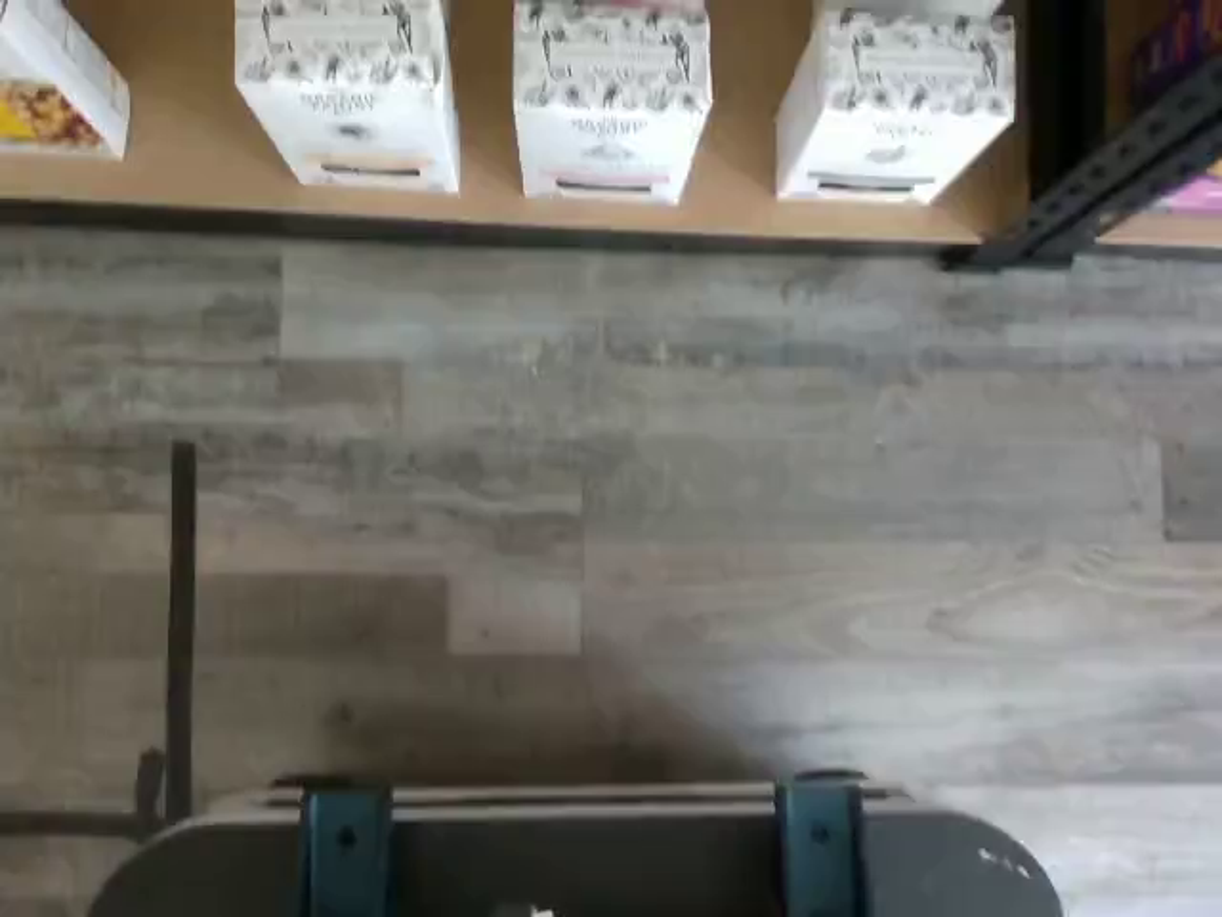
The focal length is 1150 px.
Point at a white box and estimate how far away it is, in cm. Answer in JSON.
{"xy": [346, 85], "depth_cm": 70.7}
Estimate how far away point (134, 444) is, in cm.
92.3
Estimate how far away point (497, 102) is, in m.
0.889
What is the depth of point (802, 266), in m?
0.967
